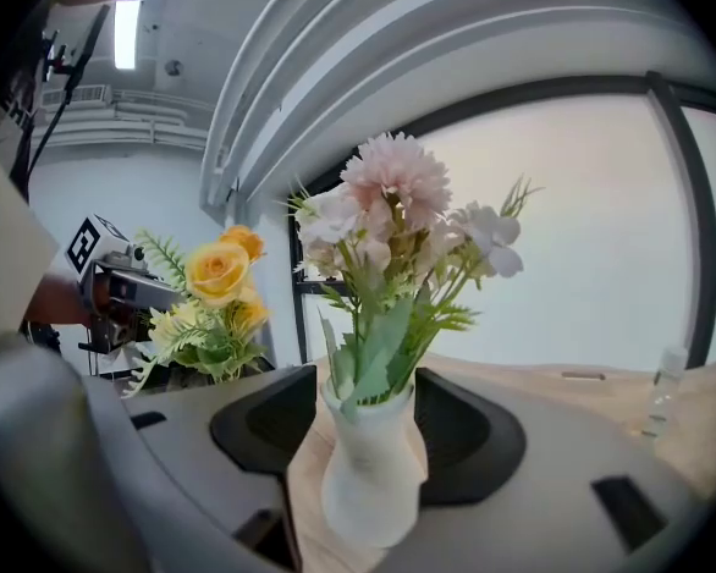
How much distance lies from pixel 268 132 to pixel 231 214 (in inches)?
43.62

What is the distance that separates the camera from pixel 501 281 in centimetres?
67.5

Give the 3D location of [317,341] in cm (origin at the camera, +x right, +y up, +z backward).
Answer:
(-39.7, -53.6, -173.6)

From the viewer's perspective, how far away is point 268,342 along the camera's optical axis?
169.0 cm

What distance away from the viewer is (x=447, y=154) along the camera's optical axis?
0.745 metres

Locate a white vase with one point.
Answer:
(368, 479)

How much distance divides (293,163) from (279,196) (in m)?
0.603

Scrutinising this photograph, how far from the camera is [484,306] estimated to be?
2.420 feet

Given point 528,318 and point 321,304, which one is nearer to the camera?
point 528,318

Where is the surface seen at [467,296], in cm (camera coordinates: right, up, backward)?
(51.2, -4.8, -79.1)

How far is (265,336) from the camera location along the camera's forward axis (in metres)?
1.702

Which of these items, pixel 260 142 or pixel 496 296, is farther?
pixel 260 142

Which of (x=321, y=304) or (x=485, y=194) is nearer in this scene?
(x=485, y=194)

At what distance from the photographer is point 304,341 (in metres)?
1.813

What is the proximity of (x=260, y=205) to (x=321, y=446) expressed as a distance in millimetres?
1888

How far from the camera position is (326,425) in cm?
28.6

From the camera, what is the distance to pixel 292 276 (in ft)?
5.705

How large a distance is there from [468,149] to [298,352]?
2060 mm
